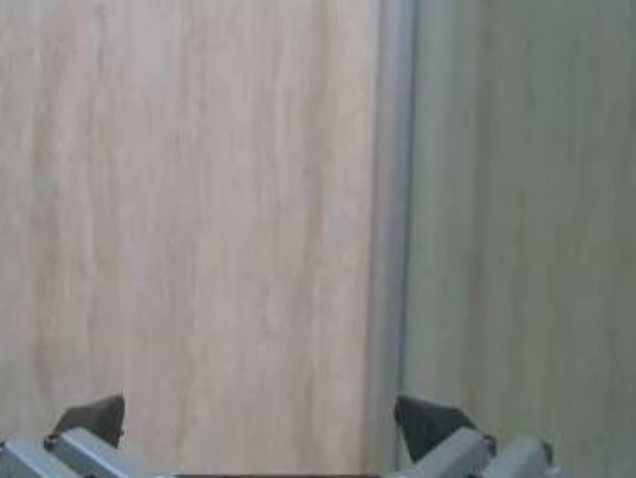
(1) Of the point at (536, 352) and the point at (238, 306), which one is farther from the camera? Use a full sentence.
Solution: Given the point at (238, 306) and the point at (536, 352), the farther one from the lens is the point at (536, 352).
(2) Could you work out the distance between the point at (445, 382) and the point at (225, 392)? Use a full sentence.
Solution: The estimated distance from the point at (225, 392) to the point at (445, 382) is 30.0 cm.
(3) For the log: distance between the point at (238, 306) and the point at (536, 352)? Use a full sentence.
Solution: The real-world distance between the point at (238, 306) and the point at (536, 352) is approximately 44.6 cm.
(4) Give me the depth of the point at (445, 382). Use a full sentence.
Solution: In camera coordinates, the point at (445, 382) has a depth of 80.0 cm.
